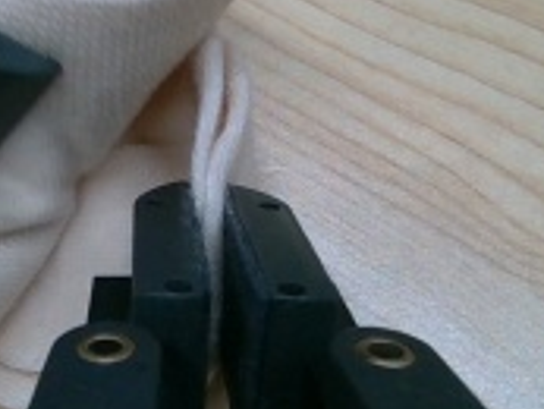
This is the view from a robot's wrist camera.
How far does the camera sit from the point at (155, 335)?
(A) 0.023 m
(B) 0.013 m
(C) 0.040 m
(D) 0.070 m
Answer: D
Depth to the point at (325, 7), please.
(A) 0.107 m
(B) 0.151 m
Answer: B
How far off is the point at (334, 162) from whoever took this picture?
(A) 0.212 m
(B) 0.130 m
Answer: B
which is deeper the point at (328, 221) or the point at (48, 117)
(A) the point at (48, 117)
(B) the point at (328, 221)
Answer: B
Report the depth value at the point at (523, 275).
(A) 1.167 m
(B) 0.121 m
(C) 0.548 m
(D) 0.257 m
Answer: B
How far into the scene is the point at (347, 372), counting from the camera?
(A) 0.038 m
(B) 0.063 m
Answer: B
